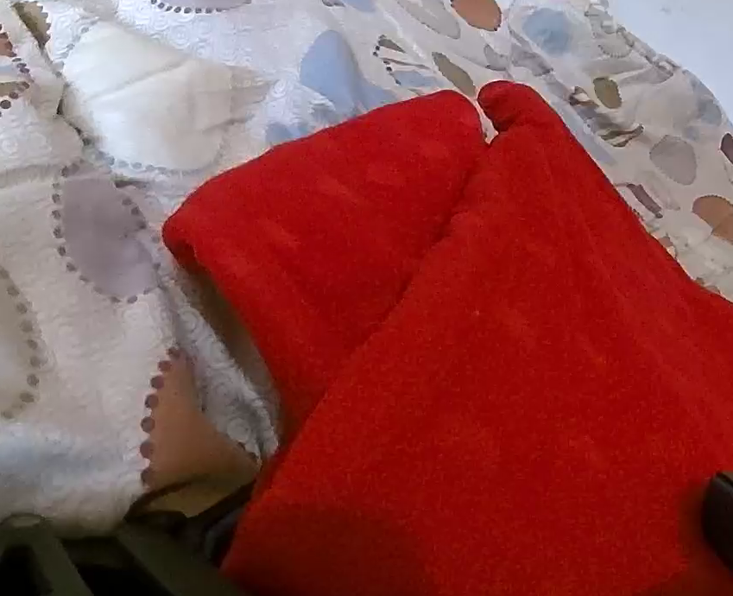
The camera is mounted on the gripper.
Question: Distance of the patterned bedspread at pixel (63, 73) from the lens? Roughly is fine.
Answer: approx. 18 cm

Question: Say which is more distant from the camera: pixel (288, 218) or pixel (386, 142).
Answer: pixel (386, 142)

